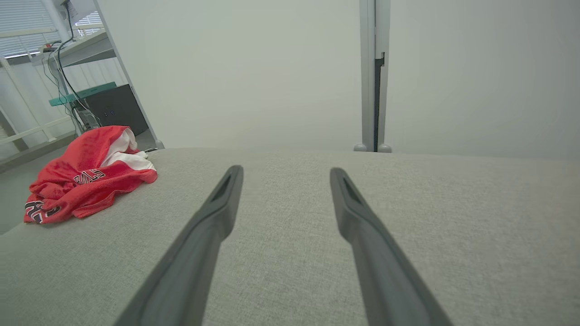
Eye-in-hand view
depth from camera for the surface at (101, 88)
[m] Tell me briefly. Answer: The surface at (101, 88) is at a depth of 1.764 m.
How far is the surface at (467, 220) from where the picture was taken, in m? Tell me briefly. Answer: The surface at (467, 220) sits 0.231 m from the camera.
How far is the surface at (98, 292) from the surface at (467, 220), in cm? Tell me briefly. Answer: The surface at (98, 292) and the surface at (467, 220) sit about 41.0 cm from each other.
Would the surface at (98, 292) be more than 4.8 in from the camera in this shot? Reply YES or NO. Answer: YES
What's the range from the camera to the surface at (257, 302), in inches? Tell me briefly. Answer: The surface at (257, 302) sits 7.6 in from the camera.
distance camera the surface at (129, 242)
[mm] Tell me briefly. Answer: The distance between the lens and the surface at (129, 242) is 286 mm.
